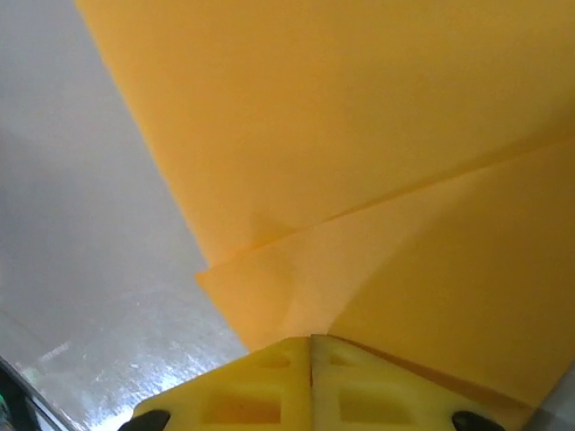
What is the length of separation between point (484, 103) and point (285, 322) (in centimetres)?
6.4

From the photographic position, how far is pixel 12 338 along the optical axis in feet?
0.90

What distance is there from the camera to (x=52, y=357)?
9.35 inches

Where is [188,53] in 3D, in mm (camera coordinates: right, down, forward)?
(-20, -32, 91)

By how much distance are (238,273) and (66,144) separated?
0.07 metres

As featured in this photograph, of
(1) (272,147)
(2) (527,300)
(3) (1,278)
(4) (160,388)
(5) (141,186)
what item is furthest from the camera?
(3) (1,278)

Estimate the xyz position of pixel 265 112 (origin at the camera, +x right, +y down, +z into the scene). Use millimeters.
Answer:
(-4, -19, 84)

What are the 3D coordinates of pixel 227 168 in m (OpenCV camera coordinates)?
(-0.013, -0.010, 0.096)

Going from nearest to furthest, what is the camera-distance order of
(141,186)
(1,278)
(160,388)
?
(141,186) < (160,388) < (1,278)

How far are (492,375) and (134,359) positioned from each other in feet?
0.43

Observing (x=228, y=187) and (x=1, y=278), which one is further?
(x=1, y=278)

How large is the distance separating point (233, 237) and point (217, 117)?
0.090ft

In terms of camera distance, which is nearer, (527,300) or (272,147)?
(527,300)

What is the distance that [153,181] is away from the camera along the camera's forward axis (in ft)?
0.38

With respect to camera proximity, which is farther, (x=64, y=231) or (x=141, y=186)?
(x=64, y=231)

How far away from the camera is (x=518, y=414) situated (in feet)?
0.24

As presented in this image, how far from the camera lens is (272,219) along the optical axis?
0.09 m

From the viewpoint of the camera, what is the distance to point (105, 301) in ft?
0.55

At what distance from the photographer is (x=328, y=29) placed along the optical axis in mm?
69

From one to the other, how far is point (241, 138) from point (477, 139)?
0.05m

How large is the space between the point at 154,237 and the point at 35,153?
2.50 inches

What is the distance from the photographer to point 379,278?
3.21 inches

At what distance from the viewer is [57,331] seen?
0.21m
